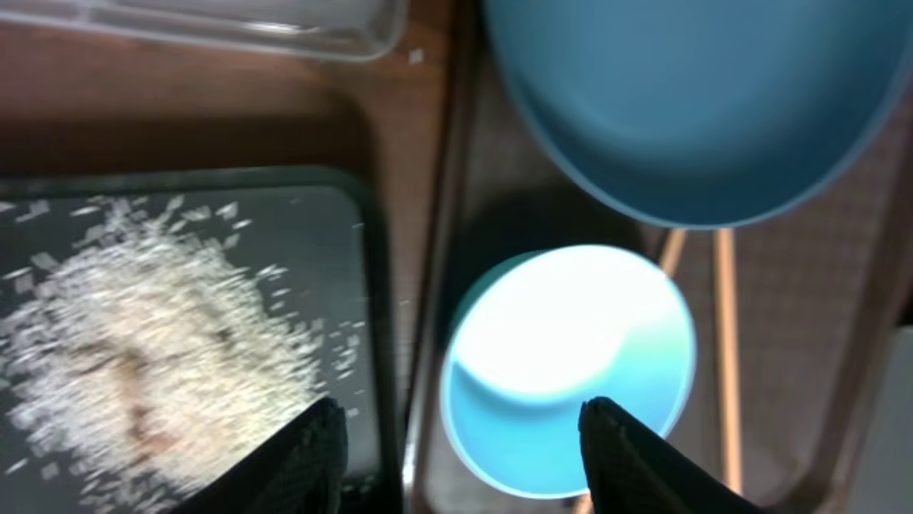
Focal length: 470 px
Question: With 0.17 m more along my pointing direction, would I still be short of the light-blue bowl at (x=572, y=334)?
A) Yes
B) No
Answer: B) No

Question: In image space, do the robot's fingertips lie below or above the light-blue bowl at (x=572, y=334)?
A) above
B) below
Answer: B) below

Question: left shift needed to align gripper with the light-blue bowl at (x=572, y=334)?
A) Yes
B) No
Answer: B) No

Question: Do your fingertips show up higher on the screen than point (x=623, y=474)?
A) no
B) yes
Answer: B) yes

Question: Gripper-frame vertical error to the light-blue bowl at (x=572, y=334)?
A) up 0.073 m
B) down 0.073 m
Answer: B) down 0.073 m

